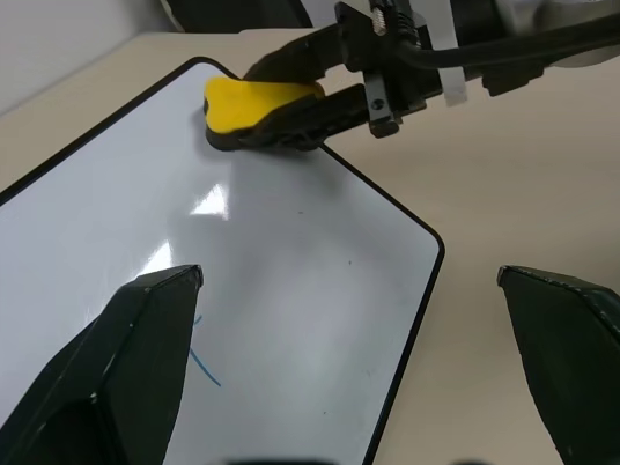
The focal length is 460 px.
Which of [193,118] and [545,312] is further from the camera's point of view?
[193,118]

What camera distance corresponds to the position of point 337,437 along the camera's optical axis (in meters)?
0.201

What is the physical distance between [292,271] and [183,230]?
0.058 meters

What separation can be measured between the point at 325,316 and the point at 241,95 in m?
0.128

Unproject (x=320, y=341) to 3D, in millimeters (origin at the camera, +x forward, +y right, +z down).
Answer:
(222, 5, 54)

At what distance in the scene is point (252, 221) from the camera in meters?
0.239

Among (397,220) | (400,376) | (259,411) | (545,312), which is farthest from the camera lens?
(397,220)

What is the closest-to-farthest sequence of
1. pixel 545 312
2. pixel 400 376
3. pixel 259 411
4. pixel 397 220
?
pixel 545 312 → pixel 259 411 → pixel 400 376 → pixel 397 220

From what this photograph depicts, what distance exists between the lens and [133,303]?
7.3cm

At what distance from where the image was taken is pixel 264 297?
22.0 centimetres

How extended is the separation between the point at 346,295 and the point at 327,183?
0.072 m

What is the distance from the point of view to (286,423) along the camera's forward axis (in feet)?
0.638

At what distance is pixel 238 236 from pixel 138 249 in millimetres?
49

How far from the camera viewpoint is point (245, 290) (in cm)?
21.7

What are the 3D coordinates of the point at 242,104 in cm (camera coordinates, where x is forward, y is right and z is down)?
(24.9, -3.7, -7.0)

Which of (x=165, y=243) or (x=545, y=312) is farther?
(x=165, y=243)

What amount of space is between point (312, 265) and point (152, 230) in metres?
0.083

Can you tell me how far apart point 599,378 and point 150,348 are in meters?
0.071

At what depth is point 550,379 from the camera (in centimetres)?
8.2

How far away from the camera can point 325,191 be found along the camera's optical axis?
0.893 ft

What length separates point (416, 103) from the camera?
0.710 feet

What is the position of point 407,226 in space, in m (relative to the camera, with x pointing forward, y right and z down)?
(0.289, 0.062, -0.004)

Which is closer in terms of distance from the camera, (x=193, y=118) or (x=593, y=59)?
(x=593, y=59)
